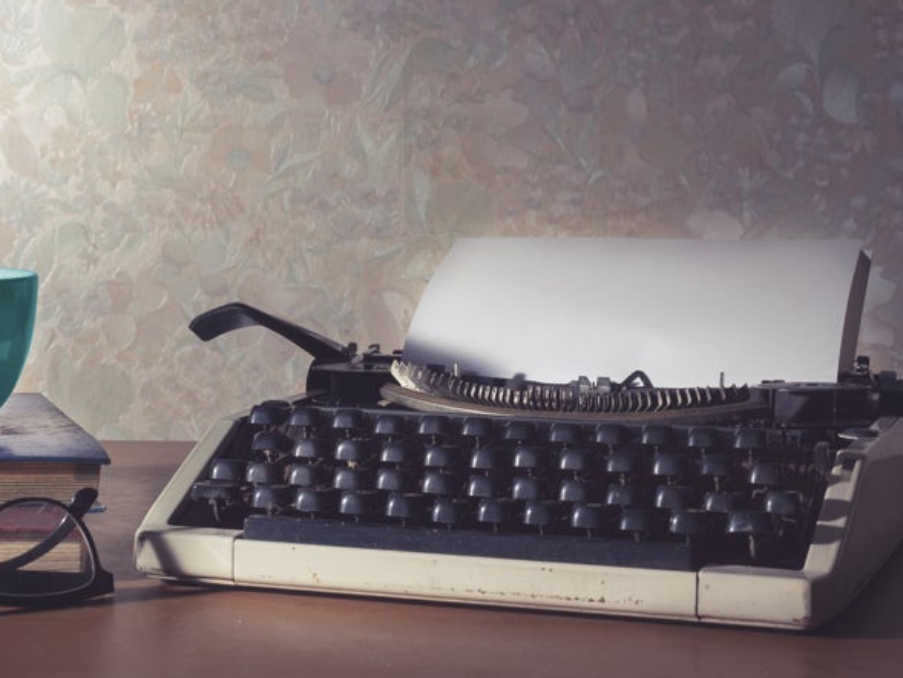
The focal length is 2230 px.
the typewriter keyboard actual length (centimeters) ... 25.8
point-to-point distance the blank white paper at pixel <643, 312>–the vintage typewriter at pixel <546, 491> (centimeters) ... 25.0
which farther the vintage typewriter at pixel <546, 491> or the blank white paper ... blank white paper
